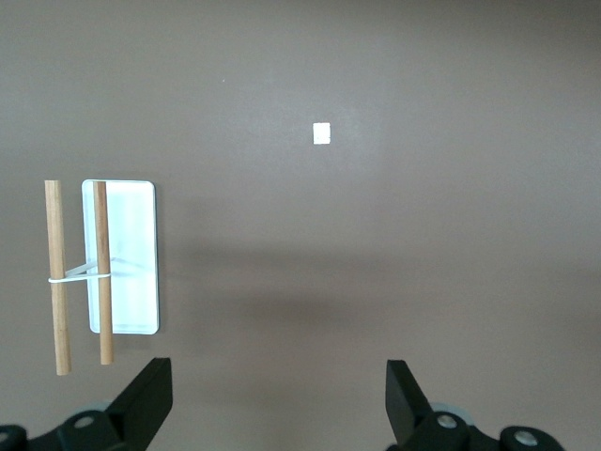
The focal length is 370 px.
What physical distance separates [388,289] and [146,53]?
0.507 metres

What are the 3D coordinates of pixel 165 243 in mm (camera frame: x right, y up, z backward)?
(-213, -22, -562)

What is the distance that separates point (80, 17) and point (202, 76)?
191 millimetres

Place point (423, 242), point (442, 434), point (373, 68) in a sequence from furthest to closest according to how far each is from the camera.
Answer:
point (423, 242) > point (373, 68) > point (442, 434)

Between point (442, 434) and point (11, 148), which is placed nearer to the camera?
point (442, 434)

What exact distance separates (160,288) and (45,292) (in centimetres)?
18.3

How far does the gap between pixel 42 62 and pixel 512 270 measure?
775 mm

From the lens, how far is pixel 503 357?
59.0cm

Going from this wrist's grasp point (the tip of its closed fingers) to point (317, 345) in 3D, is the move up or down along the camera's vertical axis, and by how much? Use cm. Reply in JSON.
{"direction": "down", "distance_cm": 12.4}

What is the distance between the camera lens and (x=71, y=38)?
1.711ft

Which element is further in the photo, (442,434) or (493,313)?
(493,313)

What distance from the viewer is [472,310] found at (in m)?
0.579

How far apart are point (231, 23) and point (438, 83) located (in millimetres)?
313

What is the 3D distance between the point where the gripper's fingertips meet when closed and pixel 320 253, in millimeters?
404

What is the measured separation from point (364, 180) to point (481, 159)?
0.179 m

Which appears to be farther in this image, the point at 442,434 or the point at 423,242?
the point at 423,242

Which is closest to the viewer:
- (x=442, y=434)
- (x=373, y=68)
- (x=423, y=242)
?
(x=442, y=434)

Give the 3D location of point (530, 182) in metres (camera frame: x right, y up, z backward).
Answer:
(0.347, 0.072, -0.553)

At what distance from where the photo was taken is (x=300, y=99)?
21.06 inches

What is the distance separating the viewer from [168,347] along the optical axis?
1.915 ft

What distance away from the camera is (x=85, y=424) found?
10.2 centimetres

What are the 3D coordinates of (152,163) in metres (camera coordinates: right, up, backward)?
(-0.227, 0.100, -0.546)

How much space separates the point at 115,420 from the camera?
0.112m

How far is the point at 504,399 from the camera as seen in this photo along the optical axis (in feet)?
1.968

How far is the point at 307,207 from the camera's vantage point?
21.89 inches

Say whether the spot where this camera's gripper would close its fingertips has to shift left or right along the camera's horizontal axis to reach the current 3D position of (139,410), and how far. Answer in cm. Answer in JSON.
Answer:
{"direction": "left", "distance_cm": 4.5}

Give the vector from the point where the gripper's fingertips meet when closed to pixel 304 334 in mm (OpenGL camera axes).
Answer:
(12, -106, -418)
